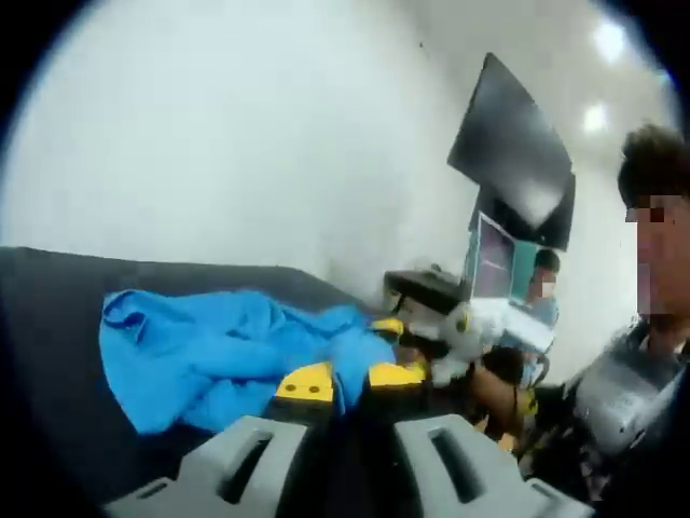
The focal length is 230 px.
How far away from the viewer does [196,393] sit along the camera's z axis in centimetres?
16.9

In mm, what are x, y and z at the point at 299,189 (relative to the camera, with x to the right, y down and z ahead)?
(-172, -240, 745)

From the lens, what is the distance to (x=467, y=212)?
222.3 cm

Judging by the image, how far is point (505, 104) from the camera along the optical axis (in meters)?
0.39

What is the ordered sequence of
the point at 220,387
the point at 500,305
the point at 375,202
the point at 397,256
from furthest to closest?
1. the point at 397,256
2. the point at 375,202
3. the point at 500,305
4. the point at 220,387

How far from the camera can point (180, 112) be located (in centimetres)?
37.0

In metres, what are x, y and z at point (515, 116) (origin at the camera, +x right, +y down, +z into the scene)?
(0.458, -0.394, 0.404)

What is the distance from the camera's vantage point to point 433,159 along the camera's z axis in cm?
135.2

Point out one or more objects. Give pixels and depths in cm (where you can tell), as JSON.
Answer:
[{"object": "dark worktop", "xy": [54, 324]}, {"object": "blue cloth", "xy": [216, 351], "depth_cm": 22.4}]

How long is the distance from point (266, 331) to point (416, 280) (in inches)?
46.95

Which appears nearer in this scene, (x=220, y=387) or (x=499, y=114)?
(x=220, y=387)

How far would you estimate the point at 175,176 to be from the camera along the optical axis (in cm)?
43.2

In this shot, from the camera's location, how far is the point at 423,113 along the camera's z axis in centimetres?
112.4

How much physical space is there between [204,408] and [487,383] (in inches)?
16.49

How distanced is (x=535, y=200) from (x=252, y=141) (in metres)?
0.94

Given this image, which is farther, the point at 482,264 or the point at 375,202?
the point at 375,202

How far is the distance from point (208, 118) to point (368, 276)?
103.3cm

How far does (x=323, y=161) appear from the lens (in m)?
0.78
